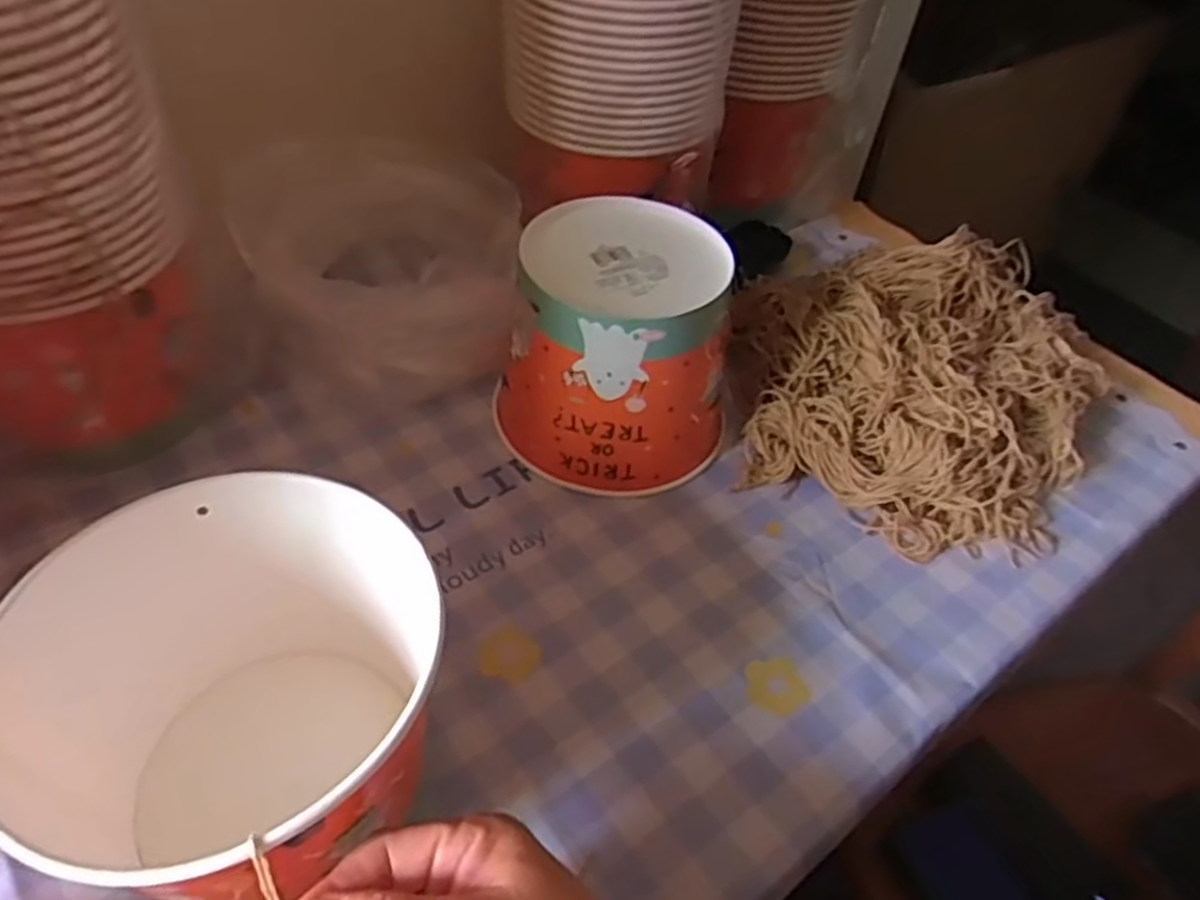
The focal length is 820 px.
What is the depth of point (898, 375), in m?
0.567
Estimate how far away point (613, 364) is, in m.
0.471
